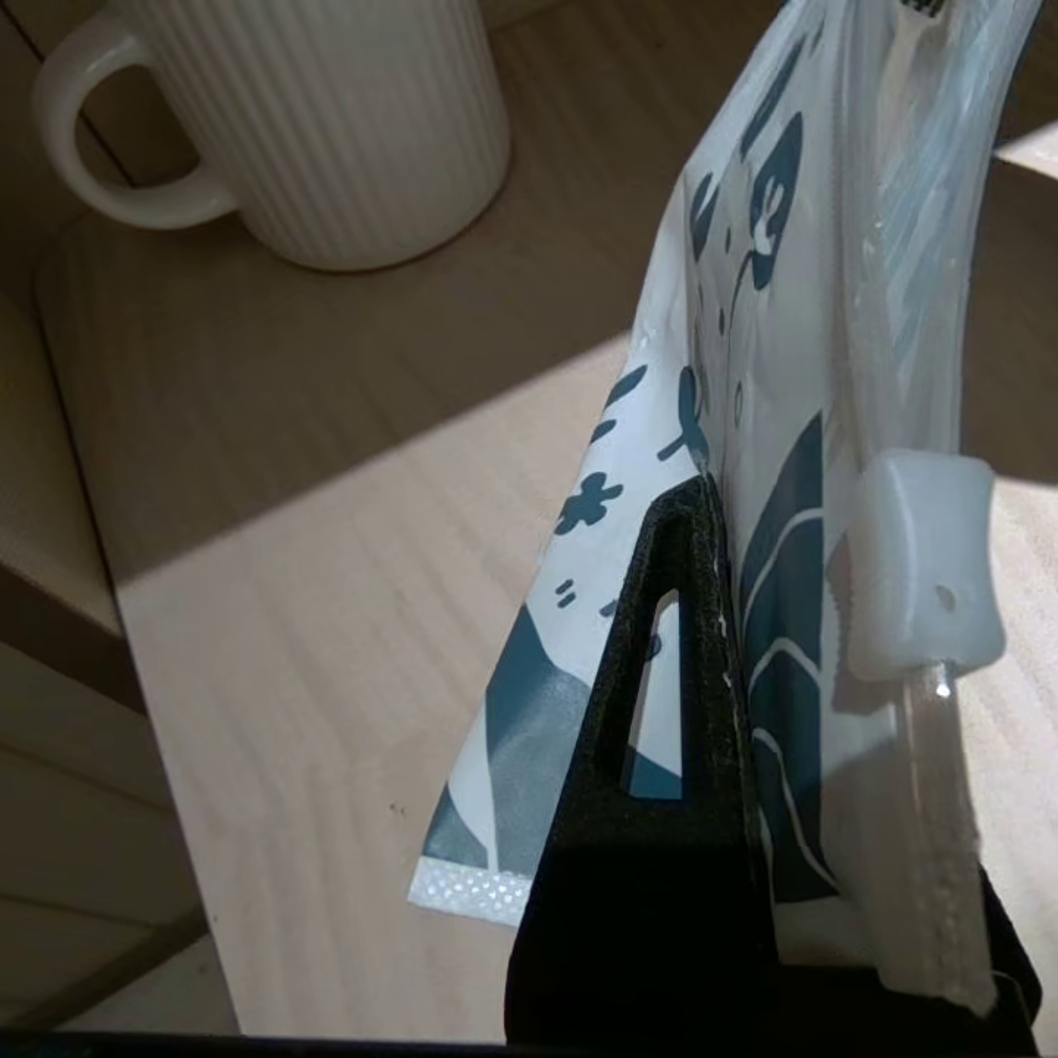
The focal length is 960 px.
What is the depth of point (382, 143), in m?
0.260
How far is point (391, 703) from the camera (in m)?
0.236
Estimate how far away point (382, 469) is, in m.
0.265
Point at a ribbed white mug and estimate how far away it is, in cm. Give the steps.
Location: (332, 93)
Edge pixels: (41, 135), (507, 135)
Span in pixels = 507 − 41 = 466 px
Actual span ≈ 12.5 cm
Distance from the camera = focal length × actual span / span in pixels = 960 × 12.5 / 466 = 25.8 cm
